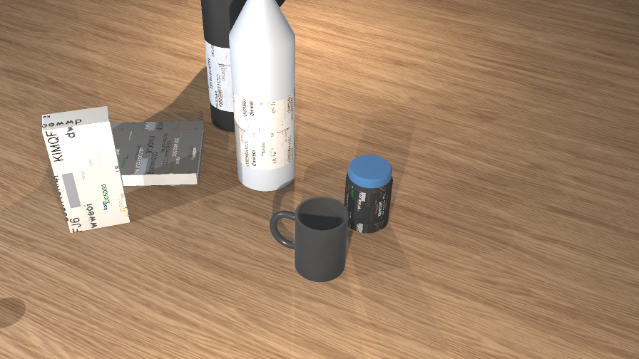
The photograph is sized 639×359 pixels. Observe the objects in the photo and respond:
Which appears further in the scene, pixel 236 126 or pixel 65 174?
pixel 236 126

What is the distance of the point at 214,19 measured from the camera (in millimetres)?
1004

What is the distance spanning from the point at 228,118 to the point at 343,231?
373mm

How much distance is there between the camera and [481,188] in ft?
3.355

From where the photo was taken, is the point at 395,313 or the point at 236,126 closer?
the point at 395,313

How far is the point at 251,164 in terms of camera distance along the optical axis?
978mm

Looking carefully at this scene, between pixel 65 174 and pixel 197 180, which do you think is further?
pixel 197 180

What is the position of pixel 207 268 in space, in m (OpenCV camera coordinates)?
(-0.146, 0.116, 0.877)

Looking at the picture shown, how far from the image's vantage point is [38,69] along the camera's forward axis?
4.171 feet

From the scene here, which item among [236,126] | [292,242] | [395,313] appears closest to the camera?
[395,313]

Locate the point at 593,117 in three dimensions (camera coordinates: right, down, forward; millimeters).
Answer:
(484, -109, 1187)

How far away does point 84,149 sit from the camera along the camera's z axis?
850mm

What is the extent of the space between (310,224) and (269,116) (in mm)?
162

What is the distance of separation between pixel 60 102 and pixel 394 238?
0.653 metres

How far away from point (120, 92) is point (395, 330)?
69.8 cm

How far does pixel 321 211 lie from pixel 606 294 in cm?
37.9

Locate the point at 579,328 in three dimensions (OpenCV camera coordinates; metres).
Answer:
(0.315, 0.181, 0.814)

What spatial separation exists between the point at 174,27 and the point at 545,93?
0.765 m

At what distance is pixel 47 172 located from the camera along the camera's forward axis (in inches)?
40.45

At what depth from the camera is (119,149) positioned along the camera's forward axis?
1.038m

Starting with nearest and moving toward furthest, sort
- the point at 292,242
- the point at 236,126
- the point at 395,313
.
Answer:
the point at 395,313
the point at 292,242
the point at 236,126

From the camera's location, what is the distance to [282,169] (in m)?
0.990

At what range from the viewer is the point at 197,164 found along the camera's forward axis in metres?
1.012
